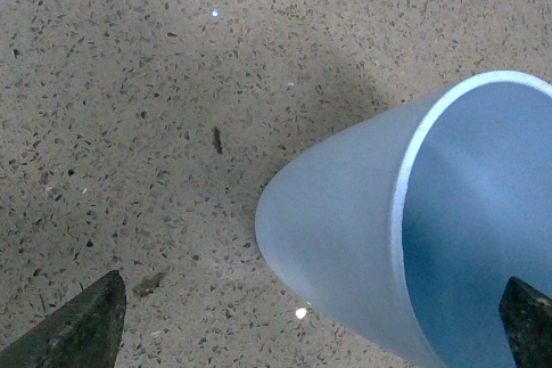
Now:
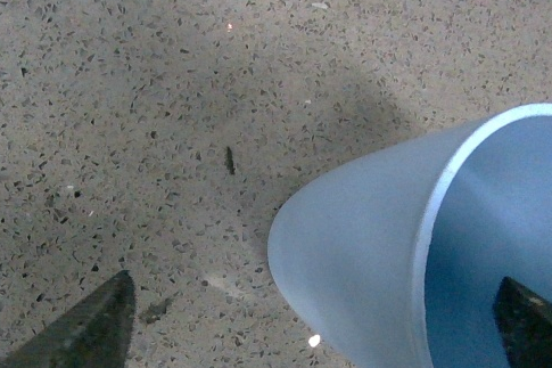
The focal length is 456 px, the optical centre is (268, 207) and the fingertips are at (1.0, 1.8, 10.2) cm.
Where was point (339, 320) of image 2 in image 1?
[327, 286]
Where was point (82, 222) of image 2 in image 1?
[76, 199]
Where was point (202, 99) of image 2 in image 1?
[189, 81]
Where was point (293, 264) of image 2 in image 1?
[279, 237]
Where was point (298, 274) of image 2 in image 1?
[285, 245]
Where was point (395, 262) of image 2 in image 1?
[373, 229]
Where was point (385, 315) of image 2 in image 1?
[368, 279]
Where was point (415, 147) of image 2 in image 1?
[387, 118]
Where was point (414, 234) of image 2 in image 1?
[389, 202]
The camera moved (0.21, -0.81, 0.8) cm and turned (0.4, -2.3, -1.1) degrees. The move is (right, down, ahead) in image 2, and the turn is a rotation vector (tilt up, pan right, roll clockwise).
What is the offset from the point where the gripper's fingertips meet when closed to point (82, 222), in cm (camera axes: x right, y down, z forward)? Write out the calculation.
In image 1: (76, 199)
Lens distortion: small
Without the rotation = (76, 199) rotated by (-0.4, 2.3, 1.1) degrees = (97, 199)
Disparity in y = 199 - 222 = -23 px
Pixels from centre = 199 - 207 = -8 px
Depth = (focal length * move down - pixels from centre * move ahead) / disparity = (456 * (-0.81) - (-8) * 0.8) / (-23) = (-369.36 - (-6.4)) / (-23) = -362.96 / (-23) = 15.8 cm
Right of the camera = (x - centre x) * depth / focal length = (82 - 268) * 15.8 / 456 = -6.4 cm
Down from the camera = (y - centre y) * depth / focal length = (222 - 207) * 15.8 / 456 = 0.5 cm
From the fingertips = (right, down, depth) - fingertips = (-6.4, 0.5, 15.8) - (1.0, 1.8, 10.2) = (-7.4, -1.3, 5.6) cm
Is that point where the fingertips would close? no
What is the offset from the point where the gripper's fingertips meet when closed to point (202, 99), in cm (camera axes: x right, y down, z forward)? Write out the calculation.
In image 1: (189, 81)
Lens distortion: small
Without the rotation = (189, 81) rotated by (-0.4, 2.3, 1.1) degrees = (210, 84)
Disparity in y = 84 - 99 = -15 px
Pixels from centre = 84 - 207 = -123 px
Depth = (focal length * move down - pixels from centre * move ahead) / disparity = (456 * (-0.81) - (-123) * 0.8) / (-15) = (-369.36 - (-98.4)) / (-15) = -270.96 / (-15) = 18.1 cm
Right of the camera = (x - centre x) * depth / focal length = (202 - 268) * 18.1 / 456 = -2.6 cm
Down from the camera = (y - centre y) * depth / focal length = (99 - 207) * 18.1 / 456 = -4.3 cm
From the fingertips = (right, down, depth) - fingertips = (-2.6, -4.3, 18.1) - (1.0, 1.8, 10.2) = (-3.6, -6.1, 7.9) cm
Is that point where the fingertips would close? no
